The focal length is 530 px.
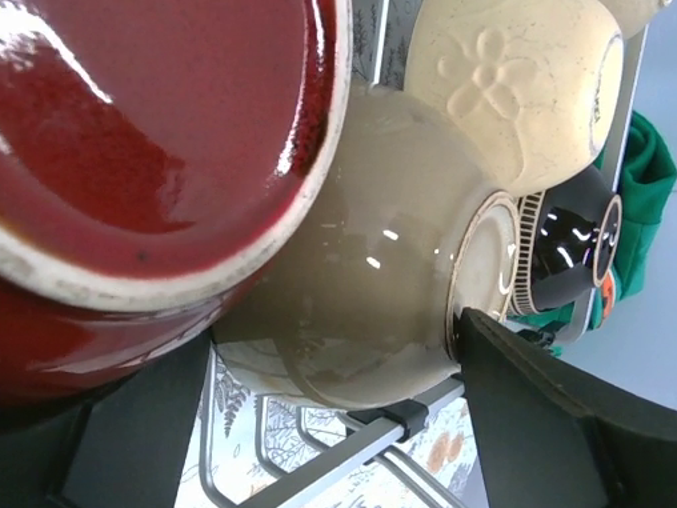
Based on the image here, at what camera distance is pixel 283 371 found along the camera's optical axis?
12.7 cm

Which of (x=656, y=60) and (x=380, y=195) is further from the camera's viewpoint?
(x=656, y=60)

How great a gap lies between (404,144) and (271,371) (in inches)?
2.52

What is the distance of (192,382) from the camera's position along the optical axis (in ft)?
0.435

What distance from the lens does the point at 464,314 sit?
13.9 cm

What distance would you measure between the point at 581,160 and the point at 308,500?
165mm

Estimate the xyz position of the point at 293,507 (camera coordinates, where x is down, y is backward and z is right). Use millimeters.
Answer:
(84, -172, -15)

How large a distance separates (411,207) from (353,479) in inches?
10.47

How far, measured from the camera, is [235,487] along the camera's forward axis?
0.245m

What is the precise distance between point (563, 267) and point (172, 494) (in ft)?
0.751

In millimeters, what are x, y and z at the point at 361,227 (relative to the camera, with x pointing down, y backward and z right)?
(-6, -118, 5)

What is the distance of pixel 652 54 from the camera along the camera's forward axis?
1.570ft

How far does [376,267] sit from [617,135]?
0.903 ft

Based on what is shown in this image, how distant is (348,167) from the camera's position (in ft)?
0.397

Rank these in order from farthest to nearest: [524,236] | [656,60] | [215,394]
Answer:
[656,60] → [524,236] → [215,394]

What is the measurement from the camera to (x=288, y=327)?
0.121m

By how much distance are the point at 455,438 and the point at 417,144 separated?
40.7 centimetres

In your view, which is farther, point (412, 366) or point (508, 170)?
point (508, 170)

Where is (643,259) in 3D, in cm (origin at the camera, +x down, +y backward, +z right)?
(0.4, -43.9, 25.7)

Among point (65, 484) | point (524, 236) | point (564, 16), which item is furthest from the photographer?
point (524, 236)

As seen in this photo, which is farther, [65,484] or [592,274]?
[592,274]

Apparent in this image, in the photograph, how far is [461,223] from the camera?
12.4 centimetres

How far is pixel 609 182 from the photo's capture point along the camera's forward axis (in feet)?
1.080
